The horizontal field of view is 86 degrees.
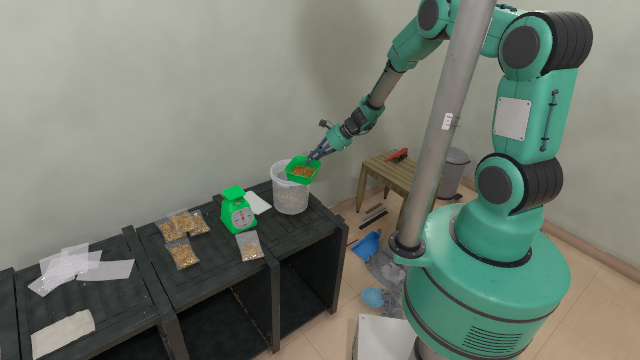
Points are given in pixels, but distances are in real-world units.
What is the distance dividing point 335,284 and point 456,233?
3.125ft

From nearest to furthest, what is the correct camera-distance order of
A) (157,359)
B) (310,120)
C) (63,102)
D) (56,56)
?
(56,56) → (63,102) → (157,359) → (310,120)

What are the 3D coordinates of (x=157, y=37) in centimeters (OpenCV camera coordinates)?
(-58.9, -51.6, 123.9)

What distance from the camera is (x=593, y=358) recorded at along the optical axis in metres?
1.726

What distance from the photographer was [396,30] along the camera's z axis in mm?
1988

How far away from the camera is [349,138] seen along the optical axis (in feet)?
4.423

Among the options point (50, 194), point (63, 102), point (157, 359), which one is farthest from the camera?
point (157, 359)

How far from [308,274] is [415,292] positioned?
1082 millimetres

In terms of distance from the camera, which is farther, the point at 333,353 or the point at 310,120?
the point at 310,120

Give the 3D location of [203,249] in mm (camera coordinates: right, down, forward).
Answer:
(-457, 273, 1341)

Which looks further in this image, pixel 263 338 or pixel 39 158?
pixel 263 338

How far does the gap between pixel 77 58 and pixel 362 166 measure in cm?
163.5

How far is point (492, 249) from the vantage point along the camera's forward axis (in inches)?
30.57

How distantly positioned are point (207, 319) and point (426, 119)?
6.777 feet

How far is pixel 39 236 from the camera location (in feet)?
4.327

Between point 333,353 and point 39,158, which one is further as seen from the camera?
point 333,353

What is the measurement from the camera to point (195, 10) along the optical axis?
4.179ft

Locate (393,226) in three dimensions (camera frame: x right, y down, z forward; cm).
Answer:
(52.6, 33.3, 244.6)

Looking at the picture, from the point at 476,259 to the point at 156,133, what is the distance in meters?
1.262

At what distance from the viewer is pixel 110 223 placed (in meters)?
1.473

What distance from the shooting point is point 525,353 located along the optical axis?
1.724 m

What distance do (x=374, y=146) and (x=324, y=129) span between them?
1.780 ft

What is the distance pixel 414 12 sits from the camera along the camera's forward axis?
2009mm
